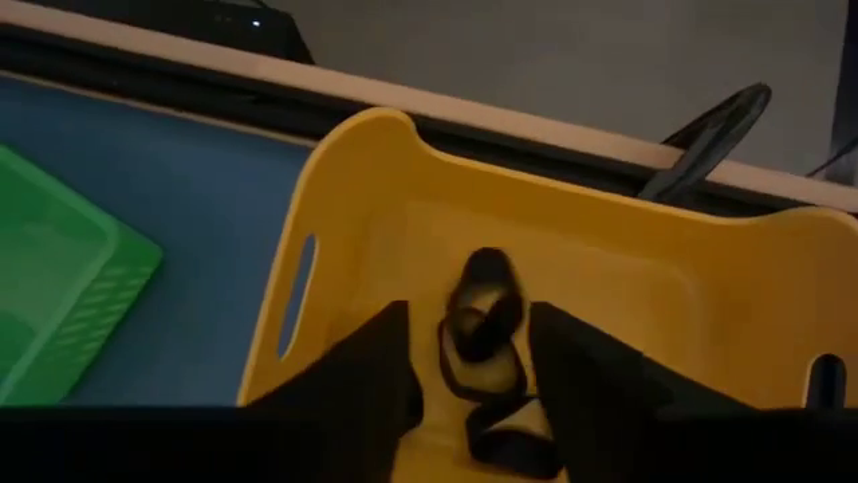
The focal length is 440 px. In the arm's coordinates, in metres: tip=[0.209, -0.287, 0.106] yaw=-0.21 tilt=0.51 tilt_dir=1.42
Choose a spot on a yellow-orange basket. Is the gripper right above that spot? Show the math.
Yellow-orange basket: at (644, 322)
Where the gripper would land: (461, 313)
Error right in the picture ≈ 0.089 m
Error up in the picture ≈ -0.005 m
Picture right, in the arm's axes = (cos(yaw), sin(yaw)) = (cos(-0.21), sin(-0.21)) = (0.978, -0.208)
Picture up, in the arm's axes = (-sin(yaw), cos(yaw)) = (0.208, 0.978)
Move = error right · picture right + error up · picture up = 0.089 · (0.978, -0.208) + (-0.005) · (0.208, 0.978) = (0.086, -0.023) m
Target = tip + move = (0.209, -0.287) + (0.086, -0.023) = (0.295, -0.310) m
Length of the move = √(0.086² + (-0.023)²) = 0.089 m
Lined up (within 0.02 m)? 0.089 ≥ 0.02, so no
